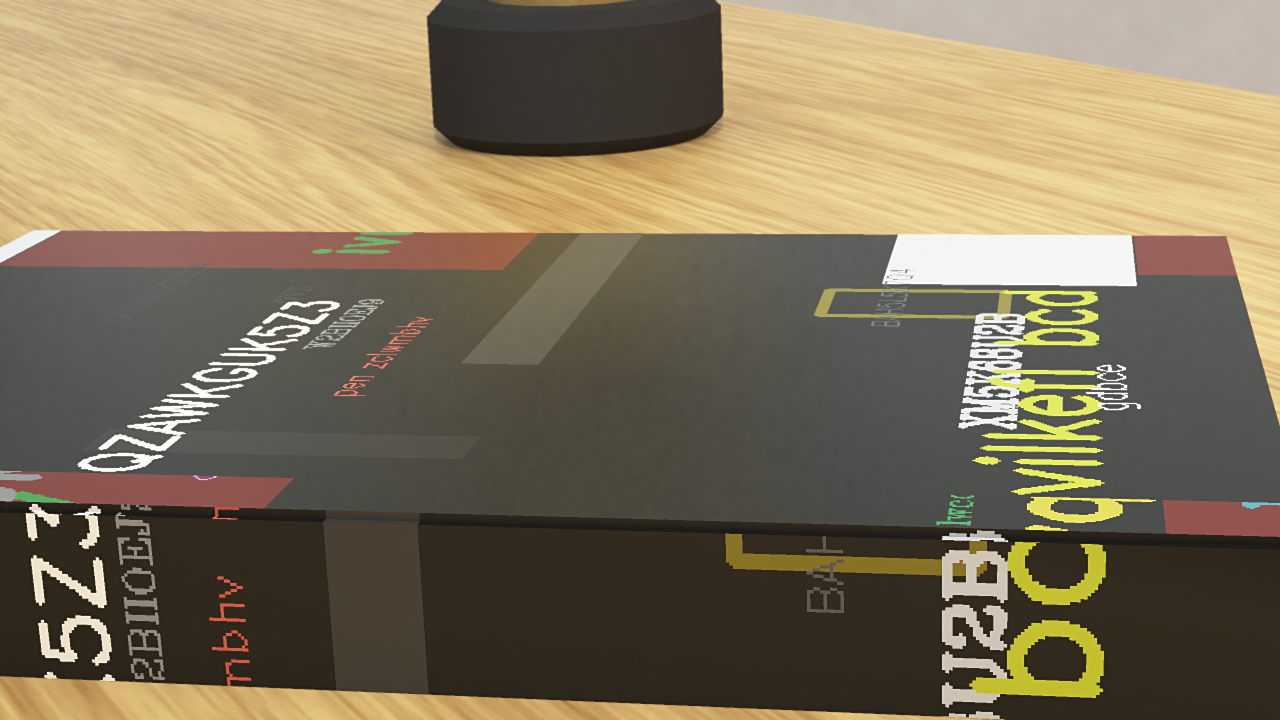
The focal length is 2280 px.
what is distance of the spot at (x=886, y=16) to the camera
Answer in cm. 321
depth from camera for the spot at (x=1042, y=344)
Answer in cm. 30
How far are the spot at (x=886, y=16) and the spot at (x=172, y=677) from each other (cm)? 303
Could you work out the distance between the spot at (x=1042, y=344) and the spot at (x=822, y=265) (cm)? 5
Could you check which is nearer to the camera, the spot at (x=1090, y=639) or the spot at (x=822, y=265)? spot at (x=1090, y=639)
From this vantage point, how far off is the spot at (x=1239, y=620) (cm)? 23
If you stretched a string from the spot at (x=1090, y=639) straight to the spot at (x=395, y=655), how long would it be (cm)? 7
